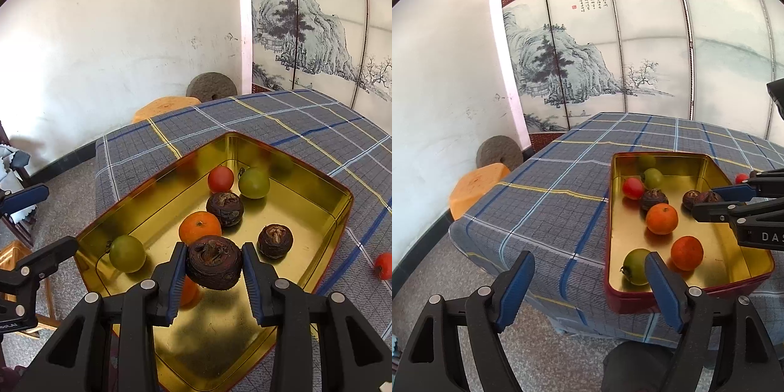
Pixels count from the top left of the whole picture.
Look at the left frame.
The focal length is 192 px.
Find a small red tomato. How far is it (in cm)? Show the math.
Pixel: (220, 179)
Endpoints: (207, 180), (234, 177)
Size in pixels = √((234 - 207)² + (180 - 177)²) = 27 px
Actual size ≈ 3.1 cm
Distance = focal length · actual size / size in pixels = 192 · 3.1 / 27 = 22.0 cm
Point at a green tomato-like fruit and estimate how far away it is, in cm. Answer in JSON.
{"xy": [127, 254], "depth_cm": 15.2}
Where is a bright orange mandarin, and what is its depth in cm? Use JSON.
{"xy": [199, 229], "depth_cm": 16.6}
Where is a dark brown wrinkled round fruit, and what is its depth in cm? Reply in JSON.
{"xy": [214, 262], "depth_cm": 10.4}
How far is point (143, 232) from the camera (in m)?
0.202
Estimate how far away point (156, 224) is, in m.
0.209
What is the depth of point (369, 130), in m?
0.361
